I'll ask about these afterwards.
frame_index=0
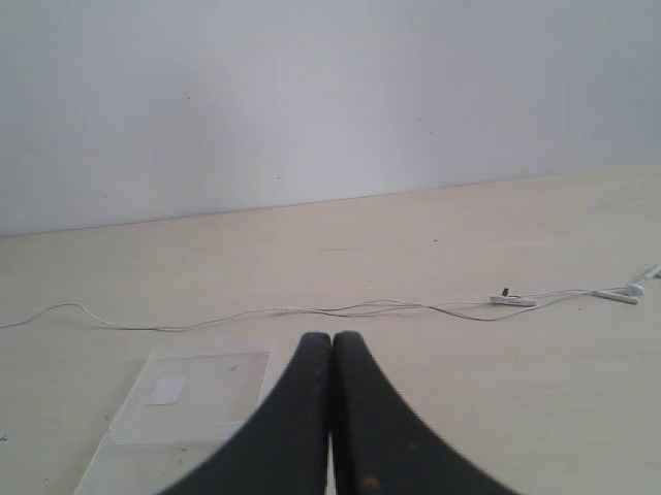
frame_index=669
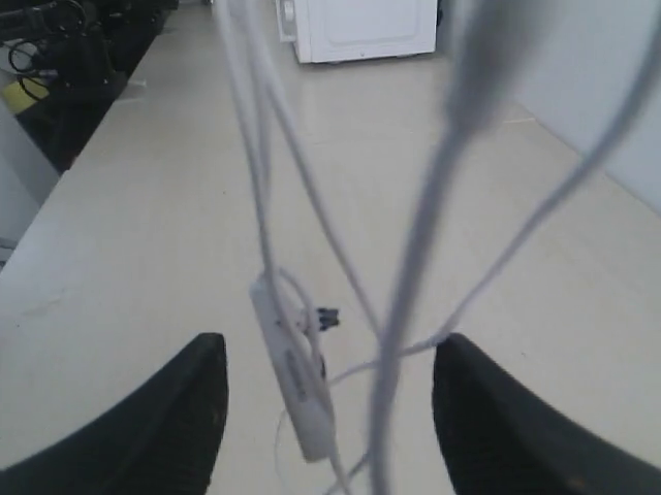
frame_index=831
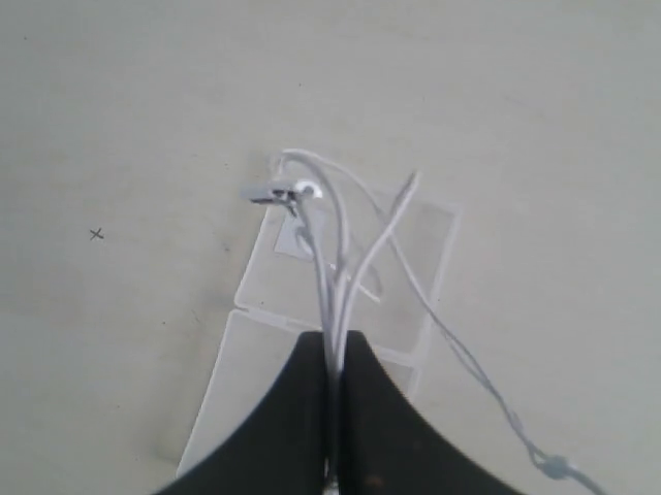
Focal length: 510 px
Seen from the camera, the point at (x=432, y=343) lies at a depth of 11.5 inches.
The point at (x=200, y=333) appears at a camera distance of 11.7 inches.
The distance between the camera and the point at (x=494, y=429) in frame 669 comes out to 3.3 inches.
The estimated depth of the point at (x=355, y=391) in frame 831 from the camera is 3.5 inches.
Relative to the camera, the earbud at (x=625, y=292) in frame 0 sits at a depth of 17.6 inches.
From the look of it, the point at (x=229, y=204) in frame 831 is 12.3 inches from the camera.
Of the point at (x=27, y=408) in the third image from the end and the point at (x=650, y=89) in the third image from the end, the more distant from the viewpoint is the point at (x=650, y=89) in the third image from the end.
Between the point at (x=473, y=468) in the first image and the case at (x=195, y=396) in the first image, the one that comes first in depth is the point at (x=473, y=468) in the first image.
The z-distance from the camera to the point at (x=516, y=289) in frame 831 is 11.6 inches.
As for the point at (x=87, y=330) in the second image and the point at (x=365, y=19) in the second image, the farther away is the point at (x=365, y=19) in the second image.
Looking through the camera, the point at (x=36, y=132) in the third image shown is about 12.8 inches away.
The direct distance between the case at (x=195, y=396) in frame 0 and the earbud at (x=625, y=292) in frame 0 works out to 14.7 inches.
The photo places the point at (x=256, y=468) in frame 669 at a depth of 13.2 inches.
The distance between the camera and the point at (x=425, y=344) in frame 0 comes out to 16.5 inches.
